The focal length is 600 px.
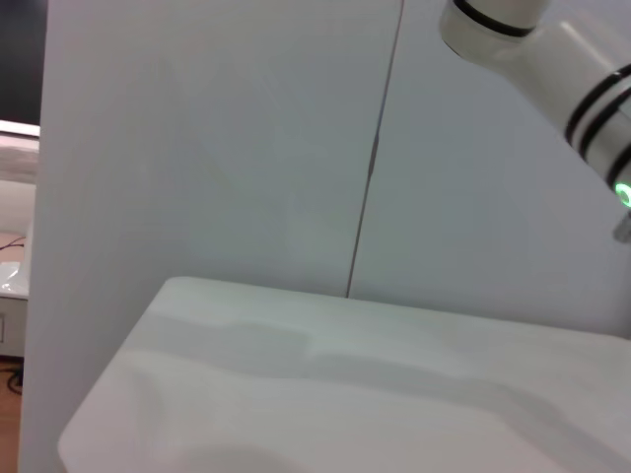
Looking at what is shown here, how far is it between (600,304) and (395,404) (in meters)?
0.436

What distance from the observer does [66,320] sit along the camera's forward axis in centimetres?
72.7

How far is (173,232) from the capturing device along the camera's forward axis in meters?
0.711

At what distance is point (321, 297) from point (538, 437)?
1.066 ft

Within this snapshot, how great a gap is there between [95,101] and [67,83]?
0.111 ft

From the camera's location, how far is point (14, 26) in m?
1.901

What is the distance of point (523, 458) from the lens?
421mm

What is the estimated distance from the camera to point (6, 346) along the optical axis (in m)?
1.422

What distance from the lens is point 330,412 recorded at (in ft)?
1.424

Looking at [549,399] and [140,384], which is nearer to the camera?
[140,384]

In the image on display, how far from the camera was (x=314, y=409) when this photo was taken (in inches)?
17.10

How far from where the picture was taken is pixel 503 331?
721 millimetres

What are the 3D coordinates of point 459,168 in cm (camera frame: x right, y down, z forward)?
(16.6, -8.3, 72.2)

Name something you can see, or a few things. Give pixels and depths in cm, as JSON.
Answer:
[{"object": "pale panelled wall", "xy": [245, 149], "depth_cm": 69.4}]

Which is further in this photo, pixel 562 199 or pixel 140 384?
pixel 562 199

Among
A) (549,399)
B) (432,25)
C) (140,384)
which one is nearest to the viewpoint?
(140,384)

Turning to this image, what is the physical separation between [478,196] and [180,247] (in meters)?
0.366

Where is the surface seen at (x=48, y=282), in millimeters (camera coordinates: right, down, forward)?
(-324, 53, 714)
